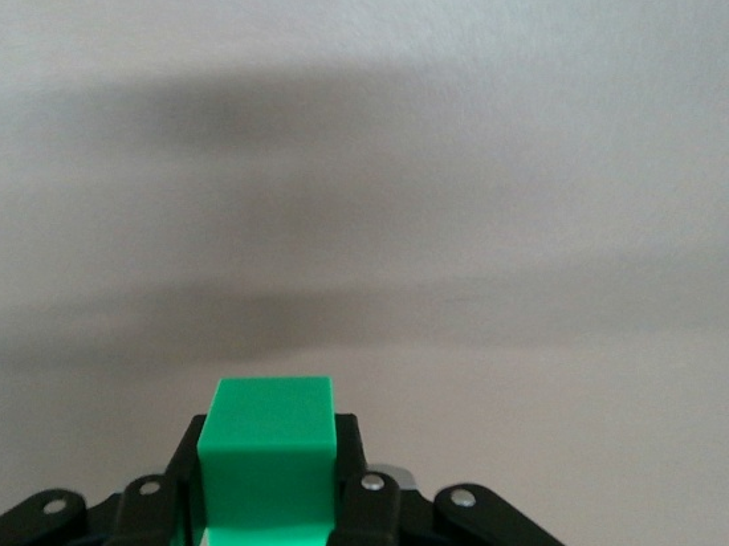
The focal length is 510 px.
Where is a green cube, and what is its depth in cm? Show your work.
Pixel: (268, 443)
Opposite edges: (202, 467), (334, 467)
Apparent size = 334 - 202 = 132 px
Real size ≈ 3.3 cm
Depth = focal length × real size / apparent size = 510 × 3.3 / 132 = 12.8 cm
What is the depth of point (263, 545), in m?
0.128
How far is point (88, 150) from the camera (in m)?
0.231
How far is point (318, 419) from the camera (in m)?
0.136
